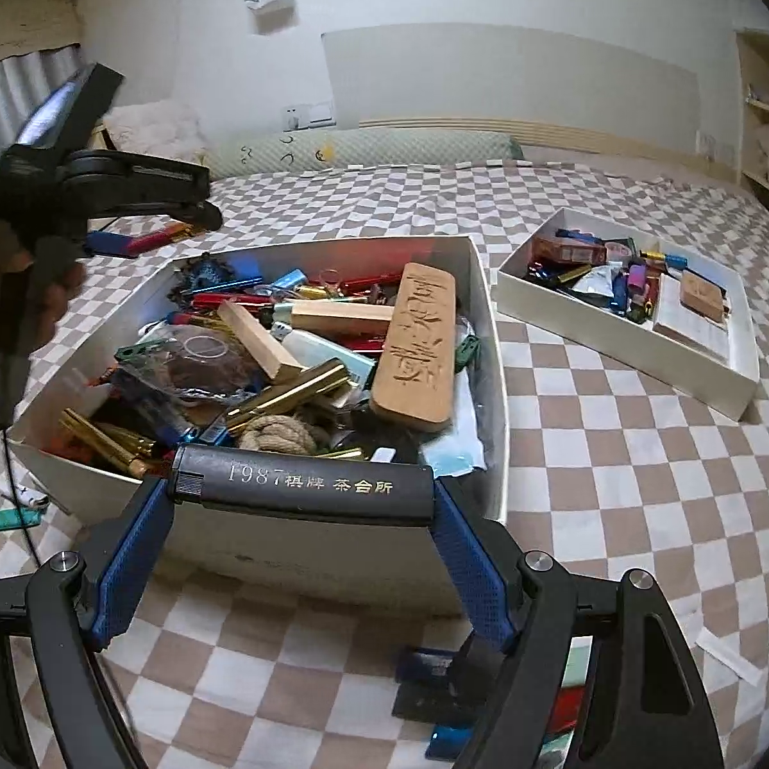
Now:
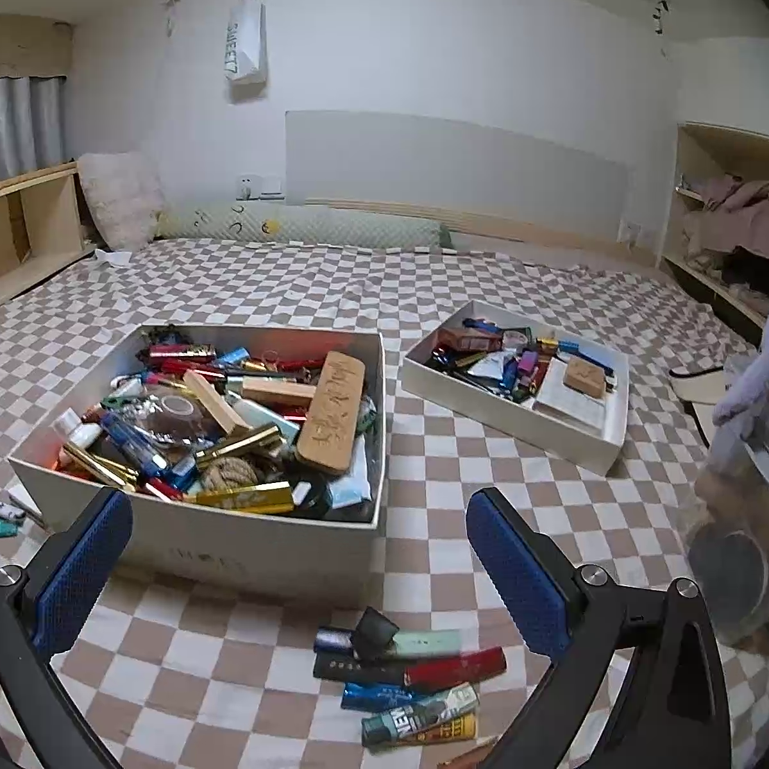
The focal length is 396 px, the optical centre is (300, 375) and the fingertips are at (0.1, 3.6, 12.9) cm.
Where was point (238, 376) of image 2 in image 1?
[289, 302]
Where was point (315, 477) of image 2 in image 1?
[400, 437]
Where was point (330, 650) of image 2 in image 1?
[418, 680]
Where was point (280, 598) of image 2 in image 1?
[354, 605]
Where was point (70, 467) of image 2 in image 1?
[76, 442]
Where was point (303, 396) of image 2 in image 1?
[377, 319]
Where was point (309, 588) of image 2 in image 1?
[395, 593]
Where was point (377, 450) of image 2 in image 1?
[487, 389]
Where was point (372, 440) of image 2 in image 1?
[475, 378]
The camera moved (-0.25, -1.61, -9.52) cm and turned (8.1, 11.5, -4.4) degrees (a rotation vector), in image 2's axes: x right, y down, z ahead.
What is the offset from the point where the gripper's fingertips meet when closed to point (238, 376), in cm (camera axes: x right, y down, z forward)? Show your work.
Same point in image 1: (289, 302)
Lens distortion: small
With the camera's turn undone = (289, 302) rotated by (-8.1, -11.5, 4.4) degrees = (212, 354)
Parallax in x = 212 - 238 = -26 px
Pixels from centre = 212 - 300 = -88 px
Depth = (focal length * move right - pixels from centre * move ahead) / parallax = (396 * (-0.25) - (-88) * (-9.52)) / (-26) = (-99 - 837.76) / (-26) = -936.76 / (-26) = 36.0 cm
Right of the camera = (x - centre x) * depth / focal length = (238 - 300) * 36.0 / 396 = -5.6 cm
Down from the camera = (y - centre y) * depth / focal length = (376 - 375) * 36.0 / 396 = 0.1 cm
Offset = (right, down, depth) - fingertips = (-5.6, 0.1, 36.0) - (0.1, 3.6, 12.9) = (-5.7, -3.5, 23.1) cm
Between the fingers? no
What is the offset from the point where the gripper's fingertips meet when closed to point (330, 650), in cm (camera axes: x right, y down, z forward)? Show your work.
Same point in image 1: (418, 680)
Lens distortion: too large to triangulate
Depth by eye ≈ 22.6 cm
Right of the camera ≈ 2.1 cm
Down from the camera ≈ 19.1 cm
Offset = (right, down, depth) - fingertips = (2.1, 19.1, 22.6) - (0.1, 3.6, 12.9) = (2.0, 15.5, 9.7) cm
Between the fingers? no
